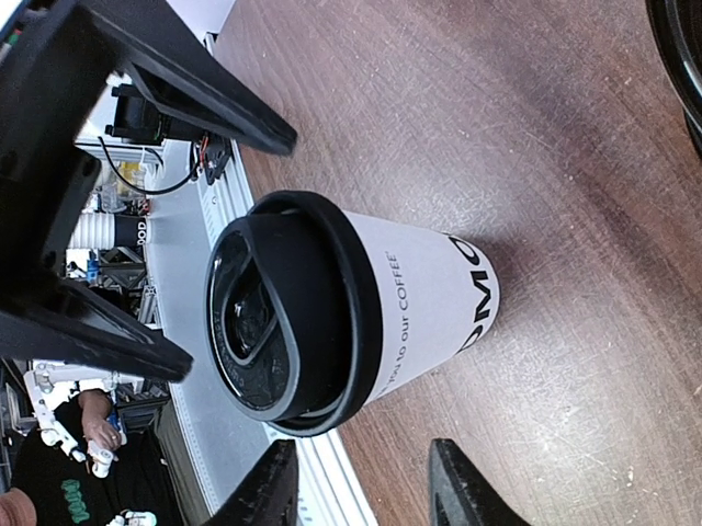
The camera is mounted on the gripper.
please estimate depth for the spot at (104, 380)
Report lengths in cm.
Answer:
86.1 cm.
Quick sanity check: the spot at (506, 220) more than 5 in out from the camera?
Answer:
Yep.
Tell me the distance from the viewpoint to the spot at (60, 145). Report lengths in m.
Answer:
0.096 m.
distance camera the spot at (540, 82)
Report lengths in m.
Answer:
0.157 m.
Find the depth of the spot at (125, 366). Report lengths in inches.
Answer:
3.4 in.
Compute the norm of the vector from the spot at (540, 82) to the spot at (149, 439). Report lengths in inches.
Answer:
44.7 in.
